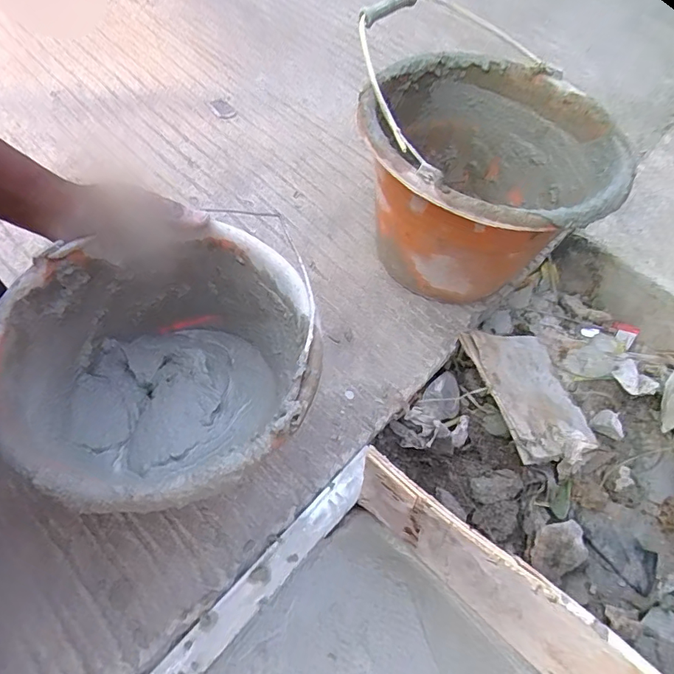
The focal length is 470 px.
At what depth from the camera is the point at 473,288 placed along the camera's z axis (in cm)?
56.6

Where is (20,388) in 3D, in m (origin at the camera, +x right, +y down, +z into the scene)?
(-0.237, 0.039, 0.351)

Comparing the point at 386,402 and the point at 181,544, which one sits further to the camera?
the point at 386,402

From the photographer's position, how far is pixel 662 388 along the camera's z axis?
2.123 ft

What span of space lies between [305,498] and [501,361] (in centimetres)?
28.5

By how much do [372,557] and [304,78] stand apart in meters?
0.795

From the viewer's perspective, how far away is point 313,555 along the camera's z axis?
422mm

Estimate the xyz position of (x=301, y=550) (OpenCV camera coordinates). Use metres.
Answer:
(-0.032, 0.190, 0.424)

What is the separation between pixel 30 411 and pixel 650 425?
0.719 metres

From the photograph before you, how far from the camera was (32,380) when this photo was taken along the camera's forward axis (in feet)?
1.205

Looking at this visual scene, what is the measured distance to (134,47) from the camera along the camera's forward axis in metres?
0.838

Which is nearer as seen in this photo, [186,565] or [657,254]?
[186,565]

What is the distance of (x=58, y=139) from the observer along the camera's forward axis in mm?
688

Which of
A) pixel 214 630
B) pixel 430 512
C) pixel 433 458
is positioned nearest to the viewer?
pixel 430 512

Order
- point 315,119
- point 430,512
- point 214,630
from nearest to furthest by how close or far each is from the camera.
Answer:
point 430,512 < point 214,630 < point 315,119

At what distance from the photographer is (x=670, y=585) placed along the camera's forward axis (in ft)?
1.680

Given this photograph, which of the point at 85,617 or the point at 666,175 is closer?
the point at 85,617

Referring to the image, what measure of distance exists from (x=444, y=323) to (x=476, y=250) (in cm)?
11.9

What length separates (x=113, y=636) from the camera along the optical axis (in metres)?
0.381

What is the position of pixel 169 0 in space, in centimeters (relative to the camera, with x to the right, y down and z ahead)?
(-34.4, -69.0, 94.9)

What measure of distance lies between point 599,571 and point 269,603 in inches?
14.28

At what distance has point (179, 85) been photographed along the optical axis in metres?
0.786

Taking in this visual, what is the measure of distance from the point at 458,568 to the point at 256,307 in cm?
27.6
